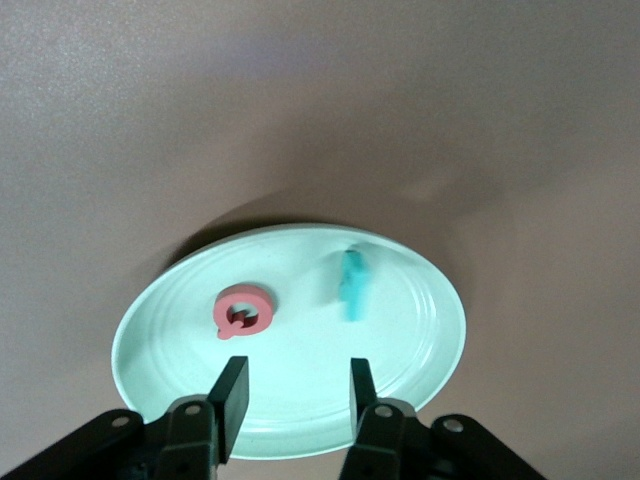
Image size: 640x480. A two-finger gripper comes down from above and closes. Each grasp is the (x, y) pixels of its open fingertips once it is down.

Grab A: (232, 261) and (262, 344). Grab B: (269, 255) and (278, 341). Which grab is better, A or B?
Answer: A

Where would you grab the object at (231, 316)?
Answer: [[194, 307], [290, 310]]

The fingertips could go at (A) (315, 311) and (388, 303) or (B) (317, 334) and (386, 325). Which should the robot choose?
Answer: A

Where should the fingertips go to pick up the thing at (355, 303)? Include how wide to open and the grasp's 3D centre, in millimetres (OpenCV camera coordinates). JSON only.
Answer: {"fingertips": [[311, 296], [385, 306]], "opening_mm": 46, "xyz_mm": [15, 33, 224]}

